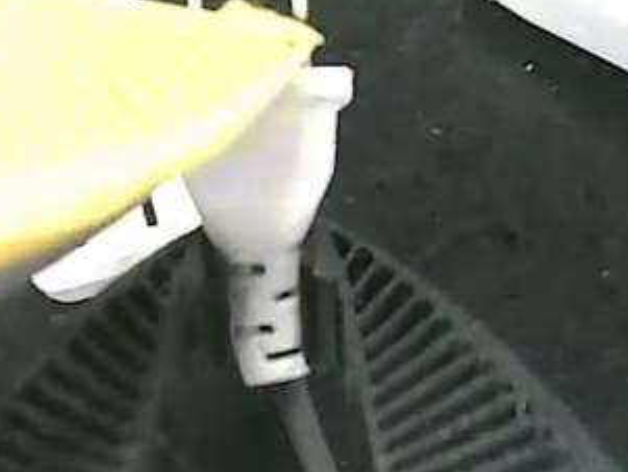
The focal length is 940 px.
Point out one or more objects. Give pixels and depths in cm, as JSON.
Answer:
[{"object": "small white two-prong plug", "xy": [270, 155], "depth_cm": 11.6}]

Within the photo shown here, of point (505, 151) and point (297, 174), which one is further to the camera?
point (505, 151)

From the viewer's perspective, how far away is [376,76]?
18.4 cm

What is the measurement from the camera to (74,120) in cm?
7.1

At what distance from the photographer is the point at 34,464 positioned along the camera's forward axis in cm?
9.0

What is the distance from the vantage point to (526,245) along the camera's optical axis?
0.601 ft

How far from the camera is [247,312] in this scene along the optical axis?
4.99 inches

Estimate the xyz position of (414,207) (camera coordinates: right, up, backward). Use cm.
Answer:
(1.9, 0.5, -18.2)

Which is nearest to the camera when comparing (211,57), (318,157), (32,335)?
(211,57)

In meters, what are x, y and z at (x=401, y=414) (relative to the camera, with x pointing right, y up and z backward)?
(0.009, -0.018, -0.098)

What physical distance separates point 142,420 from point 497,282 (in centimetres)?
10.0

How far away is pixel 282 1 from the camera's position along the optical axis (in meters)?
0.18

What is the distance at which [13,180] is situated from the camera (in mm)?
64

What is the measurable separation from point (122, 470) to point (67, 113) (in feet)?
0.12

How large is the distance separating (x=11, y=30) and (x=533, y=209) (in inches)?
5.19

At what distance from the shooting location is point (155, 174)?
7.6cm

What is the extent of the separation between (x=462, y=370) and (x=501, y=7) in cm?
10.7

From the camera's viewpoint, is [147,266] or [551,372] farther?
[551,372]
